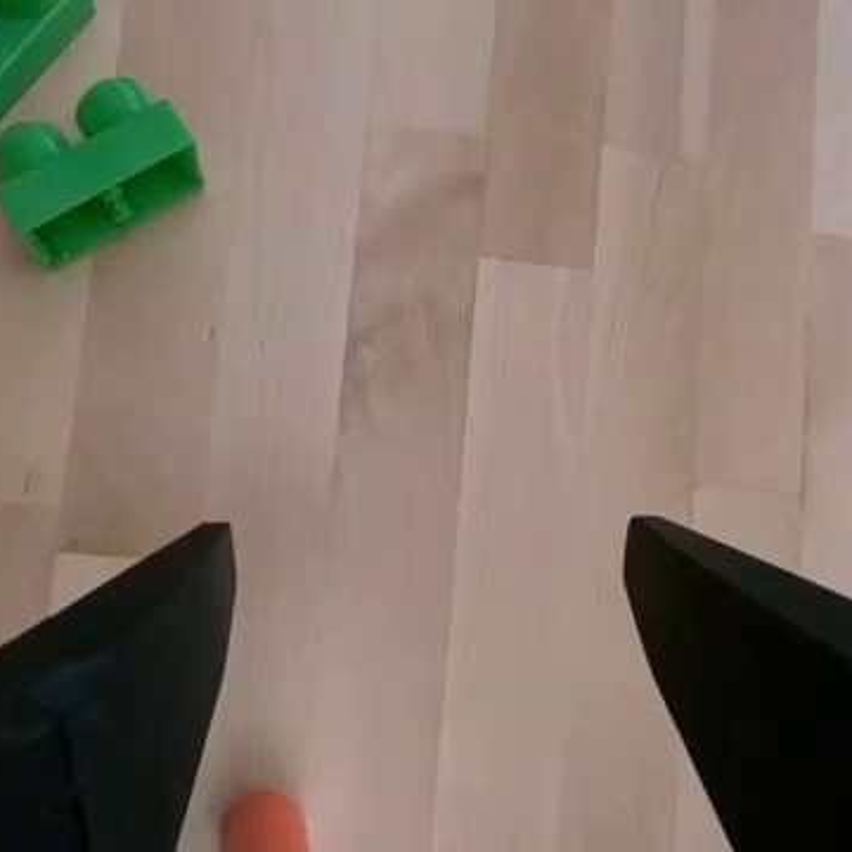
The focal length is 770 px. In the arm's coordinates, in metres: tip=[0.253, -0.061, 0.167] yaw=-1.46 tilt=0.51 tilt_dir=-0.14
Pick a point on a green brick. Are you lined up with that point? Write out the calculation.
Green brick: pixel (81, 190)
Where the gripper would land: (310, 543)
Error right in the image ~ -0.076 m
Error up in the image ~ 0.109 m
Image right, in the arm's axes = (cos(yaw), sin(yaw)) = (cos(-1.46), sin(-1.46)) = (0.111, -0.994)
Image up, in the arm's axes = (-sin(yaw), cos(yaw)) = (0.994, 0.111)
Move = error right * image right + error up * image up = -0.076 * (0.111, -0.994) + 0.109 * (0.994, 0.111) = (0.100, 0.088) m
Target = tip + move = (0.253, -0.061) + (0.100, 0.088) = (0.353, 0.027) m
Length of the move = sqrt(0.100**2 + 0.088**2) = 0.133 m
Lined up (within 0.02 m)? 0.133 >= 0.02, so no
